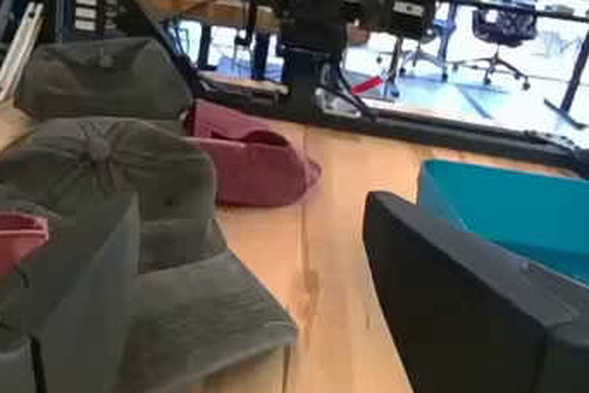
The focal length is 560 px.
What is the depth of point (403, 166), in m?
0.660
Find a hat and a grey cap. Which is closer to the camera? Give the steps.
Hat: at (207, 319), depth: about 31.6 cm
Grey cap: at (100, 78), depth: about 64.5 cm
Depths: 31.6 < 64.5
Closer: hat
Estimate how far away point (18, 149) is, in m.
0.406
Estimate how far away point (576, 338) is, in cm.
5.6
